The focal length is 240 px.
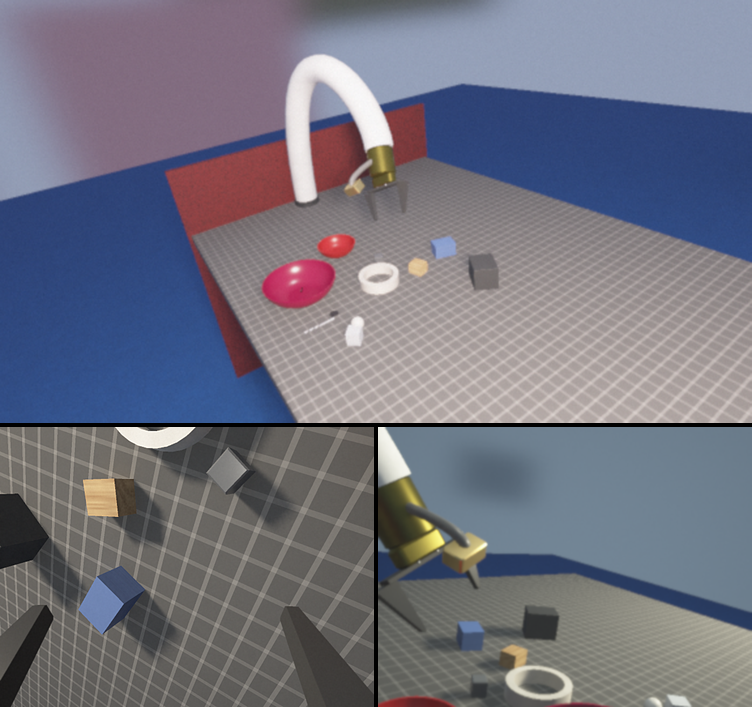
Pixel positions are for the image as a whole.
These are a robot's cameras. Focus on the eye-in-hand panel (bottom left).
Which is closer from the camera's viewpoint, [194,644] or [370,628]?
[370,628]

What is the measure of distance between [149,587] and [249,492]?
13.8cm

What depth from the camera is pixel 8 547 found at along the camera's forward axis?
26.2cm

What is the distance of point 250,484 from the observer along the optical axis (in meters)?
0.184

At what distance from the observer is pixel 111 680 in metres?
0.337

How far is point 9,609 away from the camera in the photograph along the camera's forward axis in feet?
1.307

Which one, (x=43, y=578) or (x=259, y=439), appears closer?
(x=259, y=439)

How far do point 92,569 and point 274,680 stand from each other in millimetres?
227

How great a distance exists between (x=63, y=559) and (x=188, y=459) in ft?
0.667

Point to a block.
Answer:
(230, 471)

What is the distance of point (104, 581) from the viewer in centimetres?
23.5

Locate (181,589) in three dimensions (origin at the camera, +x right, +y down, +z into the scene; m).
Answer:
(-0.006, 0.022, 0.240)

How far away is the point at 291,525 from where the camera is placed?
0.180m

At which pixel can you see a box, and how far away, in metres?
(18, 532), 0.274 metres

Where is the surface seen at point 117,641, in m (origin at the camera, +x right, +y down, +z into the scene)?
(-0.087, 0.094, 0.305)

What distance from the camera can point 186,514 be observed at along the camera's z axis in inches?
8.39

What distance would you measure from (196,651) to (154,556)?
11.0cm

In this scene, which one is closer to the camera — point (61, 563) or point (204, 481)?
point (204, 481)

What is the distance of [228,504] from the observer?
195 millimetres
